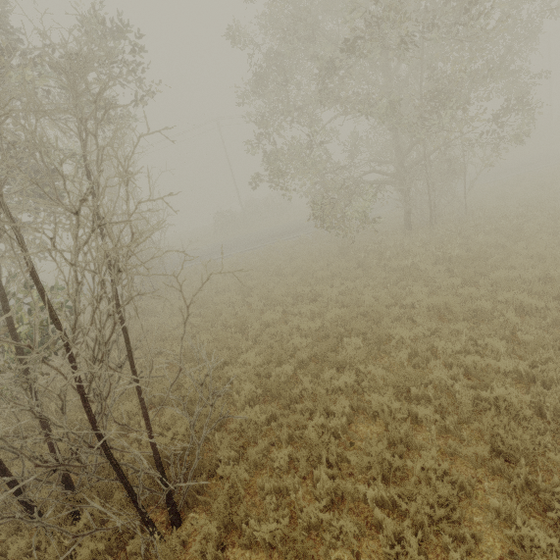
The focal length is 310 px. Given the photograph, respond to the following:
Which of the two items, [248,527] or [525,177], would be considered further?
[525,177]

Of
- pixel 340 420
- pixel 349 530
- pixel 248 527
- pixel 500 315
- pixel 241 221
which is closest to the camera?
pixel 349 530

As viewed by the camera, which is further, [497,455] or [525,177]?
[525,177]

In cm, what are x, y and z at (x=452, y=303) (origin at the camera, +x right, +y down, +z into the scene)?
(436, 59, 803)

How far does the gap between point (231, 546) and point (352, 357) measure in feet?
13.9

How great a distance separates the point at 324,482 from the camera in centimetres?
486

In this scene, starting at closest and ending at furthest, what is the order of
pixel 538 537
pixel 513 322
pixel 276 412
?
pixel 538 537 → pixel 276 412 → pixel 513 322

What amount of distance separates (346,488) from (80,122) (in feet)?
23.9

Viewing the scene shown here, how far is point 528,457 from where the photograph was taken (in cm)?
473

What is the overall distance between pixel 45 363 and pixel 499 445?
21.0 feet

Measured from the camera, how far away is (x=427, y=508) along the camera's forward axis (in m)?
4.01

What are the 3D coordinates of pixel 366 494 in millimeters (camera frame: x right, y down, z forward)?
(1259, 3135, 4717)

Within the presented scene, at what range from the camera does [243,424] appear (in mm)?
6209

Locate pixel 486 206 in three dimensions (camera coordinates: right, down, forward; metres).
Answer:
(11.03, -3.94, 16.79)

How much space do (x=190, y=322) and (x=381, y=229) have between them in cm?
1152

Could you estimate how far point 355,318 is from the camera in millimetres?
9106

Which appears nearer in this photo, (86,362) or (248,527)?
(86,362)

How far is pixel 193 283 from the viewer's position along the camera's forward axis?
56.1ft

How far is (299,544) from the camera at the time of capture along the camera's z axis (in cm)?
390

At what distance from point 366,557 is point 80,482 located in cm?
497

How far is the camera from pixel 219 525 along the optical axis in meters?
4.70

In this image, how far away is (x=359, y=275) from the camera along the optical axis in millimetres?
12501
